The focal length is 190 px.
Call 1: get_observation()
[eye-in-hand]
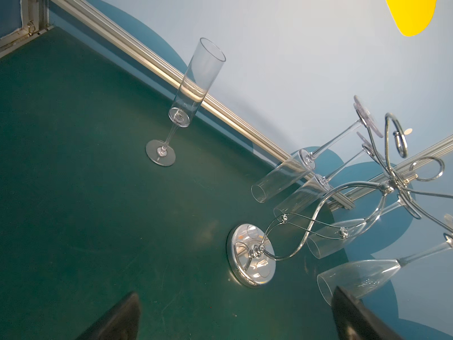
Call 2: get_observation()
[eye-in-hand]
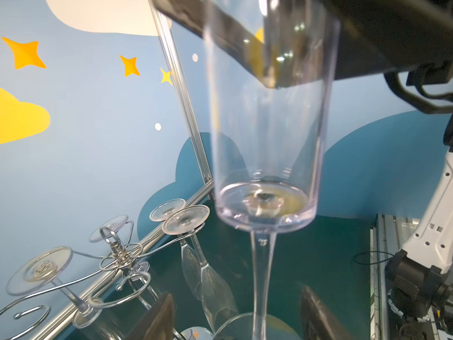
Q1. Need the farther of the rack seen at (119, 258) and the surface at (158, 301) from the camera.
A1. the rack seen at (119, 258)

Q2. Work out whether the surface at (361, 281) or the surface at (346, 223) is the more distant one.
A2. the surface at (346, 223)

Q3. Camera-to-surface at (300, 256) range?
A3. 55.3 cm

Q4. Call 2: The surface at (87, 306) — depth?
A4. 30.5 cm

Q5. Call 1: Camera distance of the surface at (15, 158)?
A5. 28.3 cm

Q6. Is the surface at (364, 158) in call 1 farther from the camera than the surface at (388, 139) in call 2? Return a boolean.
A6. true

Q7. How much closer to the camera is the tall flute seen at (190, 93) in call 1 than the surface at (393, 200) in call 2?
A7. 24.5 cm

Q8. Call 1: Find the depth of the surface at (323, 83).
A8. 56.0 cm

